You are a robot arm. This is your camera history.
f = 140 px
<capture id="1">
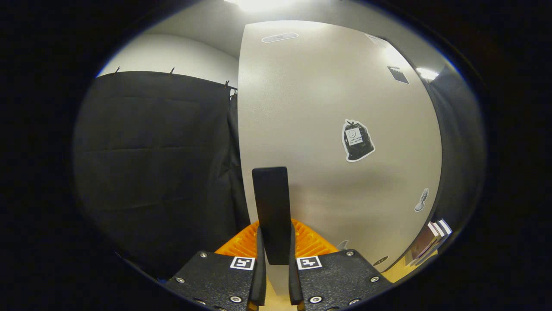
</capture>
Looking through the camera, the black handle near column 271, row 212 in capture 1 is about 126mm away.
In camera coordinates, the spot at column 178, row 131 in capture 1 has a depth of 802mm.
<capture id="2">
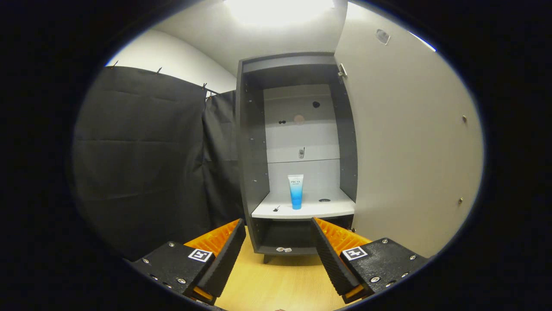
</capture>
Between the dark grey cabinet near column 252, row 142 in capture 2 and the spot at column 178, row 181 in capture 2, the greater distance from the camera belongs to the spot at column 178, row 181 in capture 2.
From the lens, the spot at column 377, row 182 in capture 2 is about 245mm away.
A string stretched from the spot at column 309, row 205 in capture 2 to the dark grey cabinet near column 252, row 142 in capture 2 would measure 315mm.
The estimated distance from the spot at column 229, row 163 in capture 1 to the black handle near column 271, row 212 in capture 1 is 1089mm.
